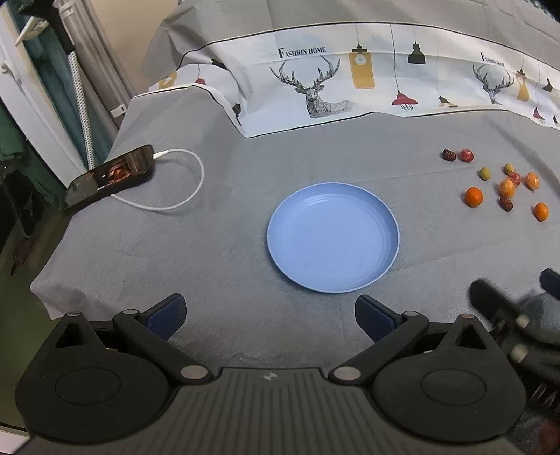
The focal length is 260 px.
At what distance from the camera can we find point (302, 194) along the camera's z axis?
43.1cm

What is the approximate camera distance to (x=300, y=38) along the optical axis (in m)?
0.534

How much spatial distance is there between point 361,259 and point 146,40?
1004 mm

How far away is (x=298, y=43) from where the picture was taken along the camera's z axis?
0.544 meters

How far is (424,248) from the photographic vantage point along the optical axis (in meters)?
0.354

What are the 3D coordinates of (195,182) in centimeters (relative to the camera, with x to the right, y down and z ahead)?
(-10.8, -7.2, 35.0)

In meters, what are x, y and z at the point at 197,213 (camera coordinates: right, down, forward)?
(-0.106, -0.028, 0.355)

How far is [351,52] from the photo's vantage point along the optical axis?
543mm

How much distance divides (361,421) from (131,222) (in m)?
0.317

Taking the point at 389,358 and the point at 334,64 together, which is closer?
the point at 389,358

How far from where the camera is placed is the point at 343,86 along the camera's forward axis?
0.604 m

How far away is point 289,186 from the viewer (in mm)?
474

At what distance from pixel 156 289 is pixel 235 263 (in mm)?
121

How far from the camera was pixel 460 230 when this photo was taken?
355 mm

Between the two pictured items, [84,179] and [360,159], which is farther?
[360,159]

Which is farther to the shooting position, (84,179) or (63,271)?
(84,179)

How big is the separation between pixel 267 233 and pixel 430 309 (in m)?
0.264

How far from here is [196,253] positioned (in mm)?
322

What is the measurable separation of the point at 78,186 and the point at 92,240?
120mm

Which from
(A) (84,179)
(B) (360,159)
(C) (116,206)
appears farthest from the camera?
(B) (360,159)

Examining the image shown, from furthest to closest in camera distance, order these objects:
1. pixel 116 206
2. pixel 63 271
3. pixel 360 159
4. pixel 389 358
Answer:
pixel 360 159, pixel 116 206, pixel 63 271, pixel 389 358

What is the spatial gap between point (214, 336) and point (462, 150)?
22.77 inches

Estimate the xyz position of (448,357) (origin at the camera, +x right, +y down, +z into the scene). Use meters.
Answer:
(0.052, 0.037, 0.058)
